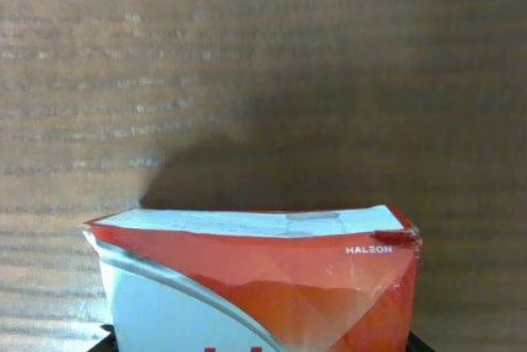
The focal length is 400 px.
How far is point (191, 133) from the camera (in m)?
0.110
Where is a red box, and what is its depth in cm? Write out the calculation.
Location: (242, 277)
Opposite edges: (113, 318), (409, 318)
Size in pixels = 409 − 113 = 296 px
Real size ≈ 5.8 cm
Depth = focal length × real size / size in pixels = 400 × 5.8 / 296 = 7.8 cm
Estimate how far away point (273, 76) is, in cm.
10.7
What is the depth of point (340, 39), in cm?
10.5
